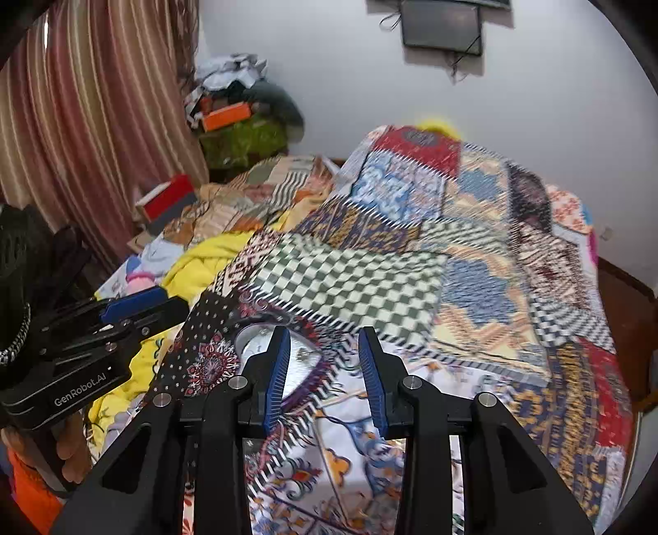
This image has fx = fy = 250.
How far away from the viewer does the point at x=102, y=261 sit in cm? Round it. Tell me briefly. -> I'd estimate 124 cm.
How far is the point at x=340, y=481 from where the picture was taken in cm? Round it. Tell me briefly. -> I'd say 18 cm.
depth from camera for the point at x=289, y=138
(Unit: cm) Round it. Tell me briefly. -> The point at x=289, y=138 sits about 166 cm away.
